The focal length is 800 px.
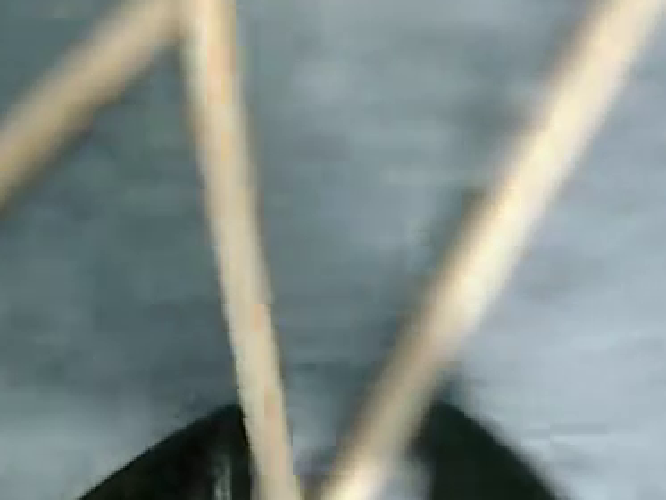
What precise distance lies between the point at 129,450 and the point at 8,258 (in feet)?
0.11

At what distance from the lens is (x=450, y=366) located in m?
0.11

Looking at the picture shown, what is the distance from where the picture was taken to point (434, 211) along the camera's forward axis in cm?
10.8

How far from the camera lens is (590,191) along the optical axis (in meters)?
0.11

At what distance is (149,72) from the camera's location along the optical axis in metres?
0.10

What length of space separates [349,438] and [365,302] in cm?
2.1

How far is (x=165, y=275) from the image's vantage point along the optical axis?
11.0 cm

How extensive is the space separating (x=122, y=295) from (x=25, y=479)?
3.2 centimetres

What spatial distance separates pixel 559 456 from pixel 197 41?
3.01 inches

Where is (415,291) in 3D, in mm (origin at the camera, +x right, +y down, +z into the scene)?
(11, 6, 111)

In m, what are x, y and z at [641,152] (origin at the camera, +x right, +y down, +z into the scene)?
(0.040, -0.013, 0.107)

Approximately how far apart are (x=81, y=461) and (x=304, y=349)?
37 millimetres

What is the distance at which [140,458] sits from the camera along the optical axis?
0.347 feet

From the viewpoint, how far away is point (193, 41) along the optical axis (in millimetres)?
103

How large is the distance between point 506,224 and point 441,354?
20 mm

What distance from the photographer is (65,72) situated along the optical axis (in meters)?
0.10

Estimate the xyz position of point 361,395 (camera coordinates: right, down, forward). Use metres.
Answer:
(0.004, 0.021, 0.114)

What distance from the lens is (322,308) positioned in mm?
111
